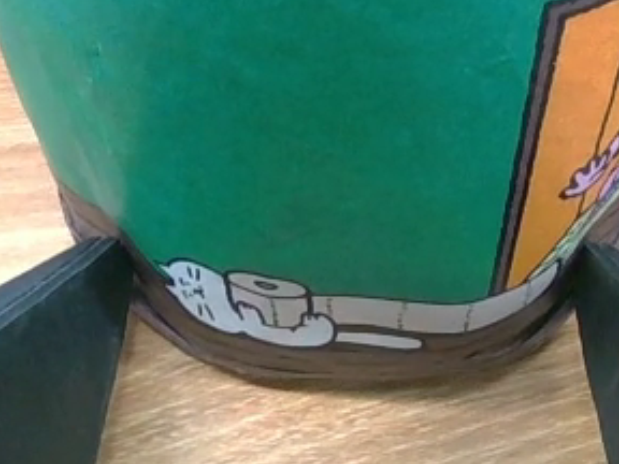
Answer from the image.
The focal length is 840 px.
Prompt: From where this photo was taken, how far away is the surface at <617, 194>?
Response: 0.122m

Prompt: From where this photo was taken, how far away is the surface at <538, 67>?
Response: 0.086m

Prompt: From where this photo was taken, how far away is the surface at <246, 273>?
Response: 0.119m

